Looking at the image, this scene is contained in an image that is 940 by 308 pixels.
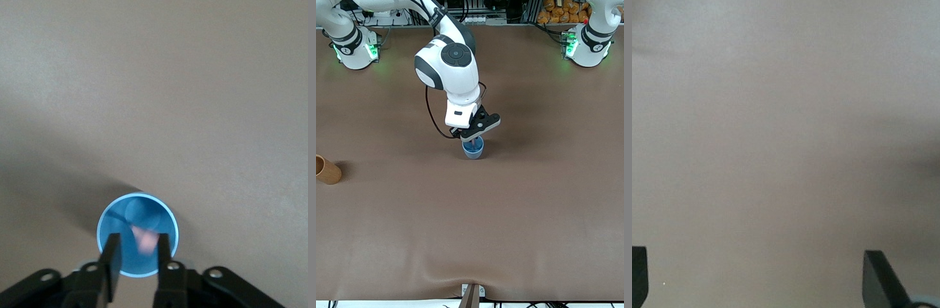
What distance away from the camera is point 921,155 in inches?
24.18

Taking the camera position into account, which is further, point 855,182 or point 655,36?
point 855,182

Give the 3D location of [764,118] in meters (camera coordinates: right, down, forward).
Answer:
(-0.036, -0.059, 0.597)

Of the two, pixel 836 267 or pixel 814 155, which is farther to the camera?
pixel 836 267

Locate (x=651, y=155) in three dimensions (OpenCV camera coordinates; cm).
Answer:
(-22.6, 0.3, 61.3)

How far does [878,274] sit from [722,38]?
1.649 feet

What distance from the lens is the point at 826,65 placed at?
0.57 meters

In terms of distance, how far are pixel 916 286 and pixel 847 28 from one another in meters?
0.47

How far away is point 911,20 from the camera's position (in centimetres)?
55.7

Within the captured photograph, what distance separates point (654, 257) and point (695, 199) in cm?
13.7

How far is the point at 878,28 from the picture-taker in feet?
1.84

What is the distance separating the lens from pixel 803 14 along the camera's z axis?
0.55 meters

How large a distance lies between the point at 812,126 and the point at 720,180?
180 millimetres

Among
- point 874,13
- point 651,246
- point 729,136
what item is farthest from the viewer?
point 651,246

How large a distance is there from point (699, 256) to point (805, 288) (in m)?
0.20

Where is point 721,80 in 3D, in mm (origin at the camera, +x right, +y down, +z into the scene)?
(-103, -119, 580)

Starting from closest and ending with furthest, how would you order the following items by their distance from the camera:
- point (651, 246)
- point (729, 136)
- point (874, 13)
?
point (874, 13)
point (729, 136)
point (651, 246)

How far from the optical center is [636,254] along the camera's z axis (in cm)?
14.2

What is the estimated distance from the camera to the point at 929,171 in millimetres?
622

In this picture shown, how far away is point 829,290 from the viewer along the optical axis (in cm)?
68.0

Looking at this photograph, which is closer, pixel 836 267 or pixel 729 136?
pixel 729 136

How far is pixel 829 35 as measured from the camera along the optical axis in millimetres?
563

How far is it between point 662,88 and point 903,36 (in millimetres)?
390
